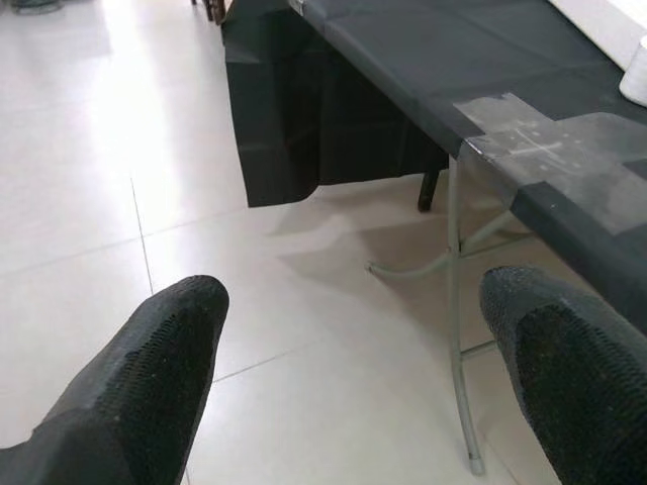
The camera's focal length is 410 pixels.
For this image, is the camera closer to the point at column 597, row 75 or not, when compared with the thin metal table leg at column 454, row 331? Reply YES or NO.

YES

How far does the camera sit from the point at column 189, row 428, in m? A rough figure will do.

0.07

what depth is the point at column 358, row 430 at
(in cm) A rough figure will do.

84

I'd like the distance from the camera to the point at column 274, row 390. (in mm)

902

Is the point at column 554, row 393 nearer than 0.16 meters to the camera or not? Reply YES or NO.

YES

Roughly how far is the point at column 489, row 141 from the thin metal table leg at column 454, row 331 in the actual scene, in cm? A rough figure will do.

51

